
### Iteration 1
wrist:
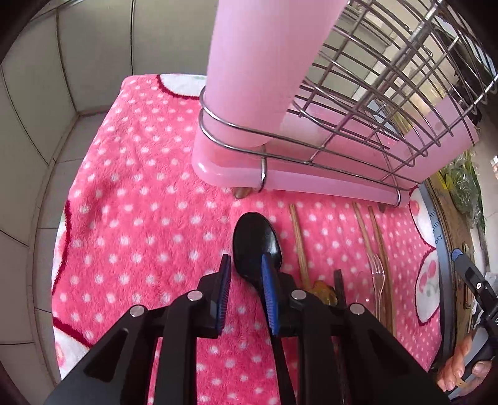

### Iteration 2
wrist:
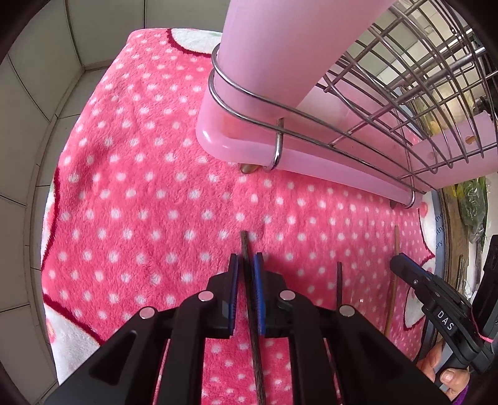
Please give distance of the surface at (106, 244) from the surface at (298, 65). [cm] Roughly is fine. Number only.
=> 15
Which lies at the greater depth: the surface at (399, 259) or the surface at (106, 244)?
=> surface at (399, 259)
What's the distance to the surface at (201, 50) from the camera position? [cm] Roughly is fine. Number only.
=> 14
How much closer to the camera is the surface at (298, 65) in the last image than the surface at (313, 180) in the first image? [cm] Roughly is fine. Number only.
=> 8
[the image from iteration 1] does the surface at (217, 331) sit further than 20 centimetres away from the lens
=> nope
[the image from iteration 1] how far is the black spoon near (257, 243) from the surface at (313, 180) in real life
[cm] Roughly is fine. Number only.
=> 7
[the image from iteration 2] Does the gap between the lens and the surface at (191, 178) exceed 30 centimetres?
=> nope
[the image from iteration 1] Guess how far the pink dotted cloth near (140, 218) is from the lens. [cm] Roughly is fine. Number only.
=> 13
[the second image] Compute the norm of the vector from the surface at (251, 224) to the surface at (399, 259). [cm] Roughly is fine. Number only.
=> 16
